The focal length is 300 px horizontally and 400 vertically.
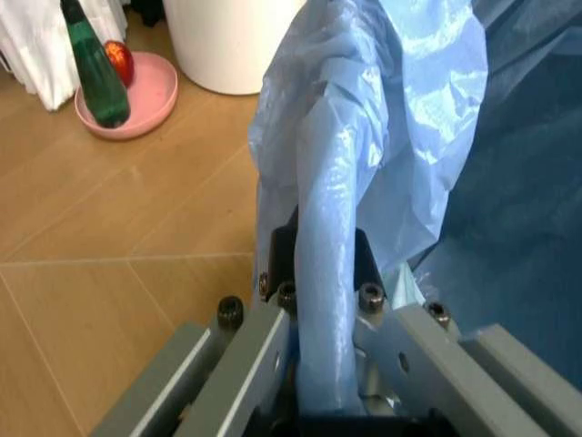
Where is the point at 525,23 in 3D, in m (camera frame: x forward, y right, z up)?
(0.149, 0.123, 0.076)

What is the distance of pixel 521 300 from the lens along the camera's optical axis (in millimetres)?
207

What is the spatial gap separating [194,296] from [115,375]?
13.0cm

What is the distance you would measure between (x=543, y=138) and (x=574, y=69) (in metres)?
0.03

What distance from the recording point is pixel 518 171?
7.50 inches

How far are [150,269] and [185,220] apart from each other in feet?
0.28

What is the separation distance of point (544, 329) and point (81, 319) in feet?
1.78

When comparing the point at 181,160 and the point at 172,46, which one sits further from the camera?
the point at 172,46

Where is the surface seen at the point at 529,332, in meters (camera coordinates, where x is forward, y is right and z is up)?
(0.204, 0.171, -0.059)

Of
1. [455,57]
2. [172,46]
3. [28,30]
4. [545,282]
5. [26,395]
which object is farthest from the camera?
[172,46]

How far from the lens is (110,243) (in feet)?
1.62

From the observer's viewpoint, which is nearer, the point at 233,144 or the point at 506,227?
the point at 506,227

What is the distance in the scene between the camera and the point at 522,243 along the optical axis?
20.2cm

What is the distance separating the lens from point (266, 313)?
8.6 centimetres

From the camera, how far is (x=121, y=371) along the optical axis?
407 millimetres

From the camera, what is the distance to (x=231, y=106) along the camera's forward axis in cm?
66.5

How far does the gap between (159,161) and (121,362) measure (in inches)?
11.54

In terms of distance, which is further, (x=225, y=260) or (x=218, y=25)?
(x=218, y=25)

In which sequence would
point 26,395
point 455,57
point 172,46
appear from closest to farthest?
point 455,57 → point 26,395 → point 172,46

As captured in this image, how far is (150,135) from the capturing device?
2.009 feet

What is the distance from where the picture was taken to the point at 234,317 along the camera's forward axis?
0.09 m

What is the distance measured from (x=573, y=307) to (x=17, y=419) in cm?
58.4

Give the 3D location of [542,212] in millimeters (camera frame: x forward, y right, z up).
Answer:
(189, 167, 4)
